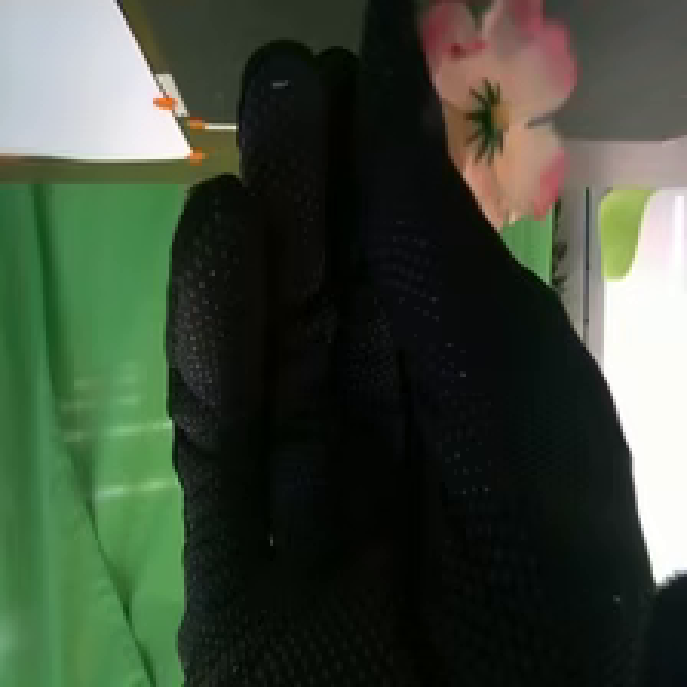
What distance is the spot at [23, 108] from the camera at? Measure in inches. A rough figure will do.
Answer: The spot at [23, 108] sits about 8in away.
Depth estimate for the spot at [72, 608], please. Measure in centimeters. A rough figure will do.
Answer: I'd estimate 110cm.
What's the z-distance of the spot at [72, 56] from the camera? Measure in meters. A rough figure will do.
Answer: It's about 0.17m away.
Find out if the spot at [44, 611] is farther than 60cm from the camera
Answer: yep
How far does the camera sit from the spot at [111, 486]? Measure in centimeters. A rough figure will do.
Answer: 112cm, roughly.
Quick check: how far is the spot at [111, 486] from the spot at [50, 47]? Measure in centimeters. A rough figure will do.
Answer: Somewhere around 119cm.
